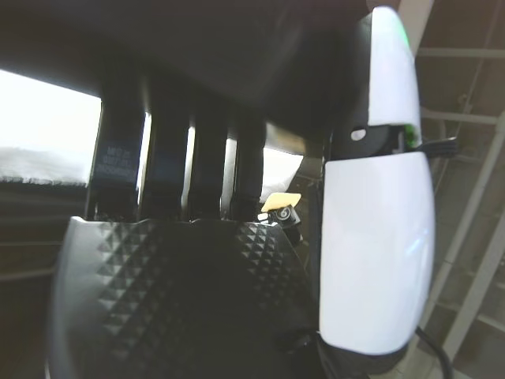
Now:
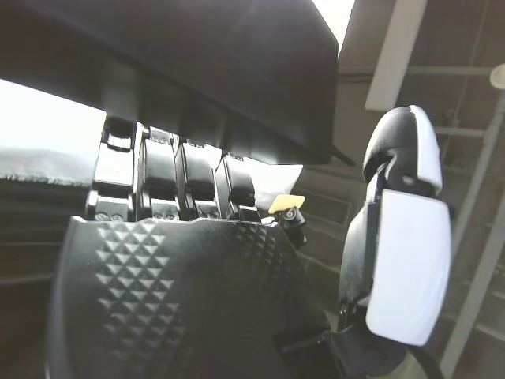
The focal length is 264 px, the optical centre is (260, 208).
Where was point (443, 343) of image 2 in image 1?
[444, 332]
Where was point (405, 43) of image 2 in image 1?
[418, 22]
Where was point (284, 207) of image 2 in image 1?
[278, 206]
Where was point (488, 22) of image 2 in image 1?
out of view
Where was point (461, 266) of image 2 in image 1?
[466, 257]
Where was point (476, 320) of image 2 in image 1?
[479, 311]
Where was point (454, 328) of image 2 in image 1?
[456, 319]
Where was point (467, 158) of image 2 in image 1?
[478, 146]
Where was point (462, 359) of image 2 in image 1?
[462, 349]
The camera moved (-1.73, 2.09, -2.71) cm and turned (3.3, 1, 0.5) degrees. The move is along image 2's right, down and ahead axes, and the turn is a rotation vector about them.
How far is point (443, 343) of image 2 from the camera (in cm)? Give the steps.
In image 1: (444, 332)
Lens distortion: too large to triangulate
Estimated depth ≈ 188.1 cm
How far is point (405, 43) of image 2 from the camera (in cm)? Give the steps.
In image 1: (418, 22)
Lens distortion: too large to triangulate
Estimated depth ≈ 181.2 cm
